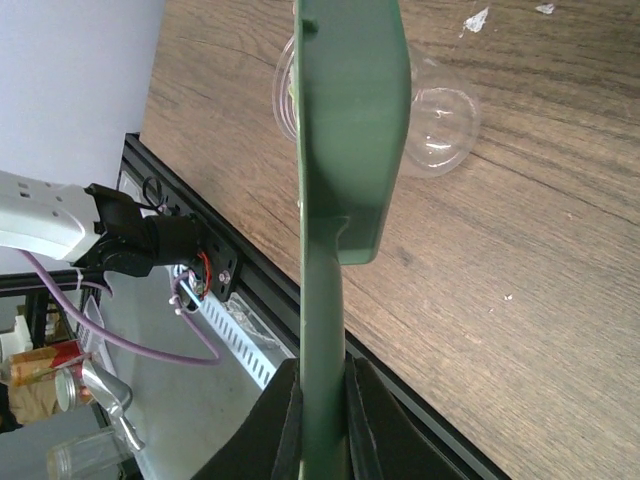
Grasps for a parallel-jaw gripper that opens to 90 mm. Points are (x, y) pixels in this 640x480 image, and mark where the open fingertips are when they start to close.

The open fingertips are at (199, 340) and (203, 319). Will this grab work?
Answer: Yes

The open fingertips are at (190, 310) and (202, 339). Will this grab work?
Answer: No

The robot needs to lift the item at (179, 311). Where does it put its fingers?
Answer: [[193, 339], [199, 309]]

